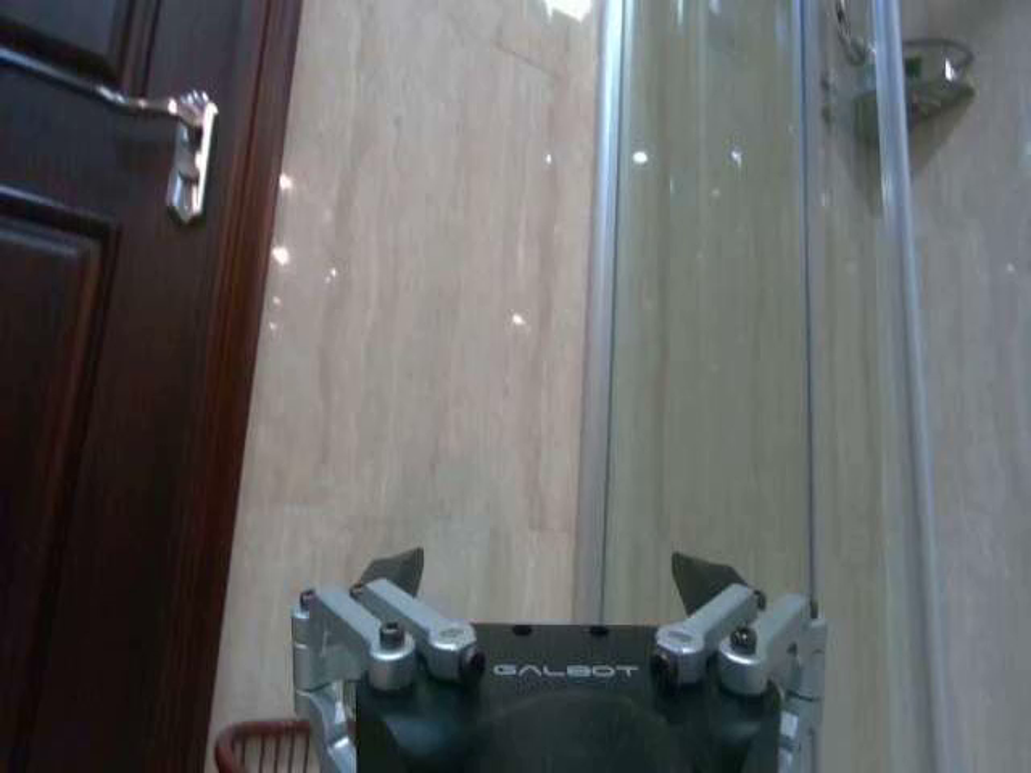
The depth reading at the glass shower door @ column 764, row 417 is 61.2 cm.
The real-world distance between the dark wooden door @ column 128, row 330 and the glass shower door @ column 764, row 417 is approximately 82.4 cm.
